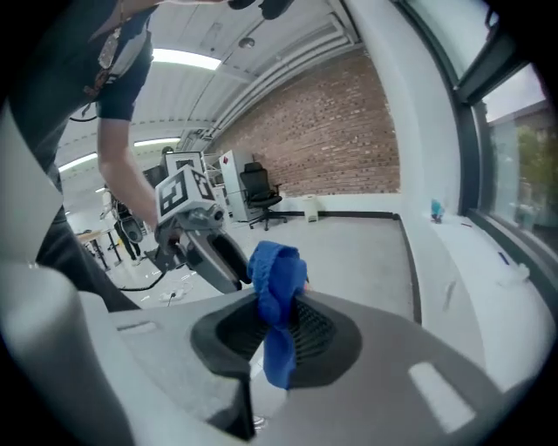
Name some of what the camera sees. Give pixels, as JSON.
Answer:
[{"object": "blue cloth", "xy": [276, 287]}]

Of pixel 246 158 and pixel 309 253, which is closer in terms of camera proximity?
pixel 309 253

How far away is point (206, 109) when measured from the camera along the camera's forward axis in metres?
2.328

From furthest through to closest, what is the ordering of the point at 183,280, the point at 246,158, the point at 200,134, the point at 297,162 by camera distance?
the point at 200,134 > the point at 246,158 > the point at 297,162 > the point at 183,280

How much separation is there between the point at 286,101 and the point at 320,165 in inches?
53.54

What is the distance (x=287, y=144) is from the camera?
218.8 centimetres

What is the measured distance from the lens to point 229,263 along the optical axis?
20.7cm

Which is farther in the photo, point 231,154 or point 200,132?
point 200,132

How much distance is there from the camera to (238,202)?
267.1cm

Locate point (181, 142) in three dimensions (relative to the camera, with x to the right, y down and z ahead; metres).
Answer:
(-3.160, -2.545, 3.215)

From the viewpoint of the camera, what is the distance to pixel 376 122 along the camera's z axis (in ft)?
4.077

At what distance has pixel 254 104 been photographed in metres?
2.232

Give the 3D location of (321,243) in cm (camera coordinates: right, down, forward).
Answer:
(41.9, 22.3, 132.3)

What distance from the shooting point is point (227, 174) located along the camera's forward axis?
2597 millimetres

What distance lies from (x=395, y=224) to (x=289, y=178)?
187.1 centimetres

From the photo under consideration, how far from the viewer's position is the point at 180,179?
0.147 meters

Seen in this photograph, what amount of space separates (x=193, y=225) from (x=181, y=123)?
4111 mm

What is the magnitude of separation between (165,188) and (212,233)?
9.7cm
